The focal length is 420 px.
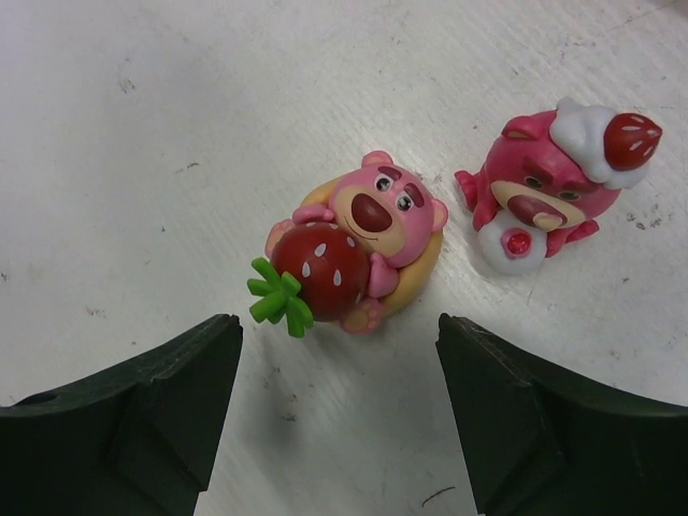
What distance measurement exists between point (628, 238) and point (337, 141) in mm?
114

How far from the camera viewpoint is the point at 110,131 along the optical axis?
0.19 meters

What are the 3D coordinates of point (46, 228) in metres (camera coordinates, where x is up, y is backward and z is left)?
(0.013, -0.194, 0.137)

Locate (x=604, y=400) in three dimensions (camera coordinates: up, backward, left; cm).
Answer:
(-2.5, -7.4, -4.6)

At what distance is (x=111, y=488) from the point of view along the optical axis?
70 millimetres

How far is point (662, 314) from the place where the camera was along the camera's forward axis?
14.6 cm

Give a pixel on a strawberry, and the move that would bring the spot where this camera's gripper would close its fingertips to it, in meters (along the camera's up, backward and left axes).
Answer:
(360, 253), offset (0.020, 0.027, -0.008)

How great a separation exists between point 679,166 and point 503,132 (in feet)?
0.27

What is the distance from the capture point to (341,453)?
0.16 metres

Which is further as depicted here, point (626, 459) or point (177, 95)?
point (177, 95)

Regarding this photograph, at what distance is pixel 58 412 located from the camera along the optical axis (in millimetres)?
61

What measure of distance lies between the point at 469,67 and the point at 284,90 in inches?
2.99

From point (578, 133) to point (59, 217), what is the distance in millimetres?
209

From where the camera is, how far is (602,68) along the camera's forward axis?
6.17 inches

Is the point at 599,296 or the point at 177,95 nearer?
the point at 599,296

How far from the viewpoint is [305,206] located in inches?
5.36

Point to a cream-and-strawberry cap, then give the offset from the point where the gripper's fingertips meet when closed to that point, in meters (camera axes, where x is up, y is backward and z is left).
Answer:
[586,137], offset (0.047, 0.050, -0.061)

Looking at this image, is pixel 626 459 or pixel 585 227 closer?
pixel 626 459

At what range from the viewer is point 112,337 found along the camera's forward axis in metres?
0.18
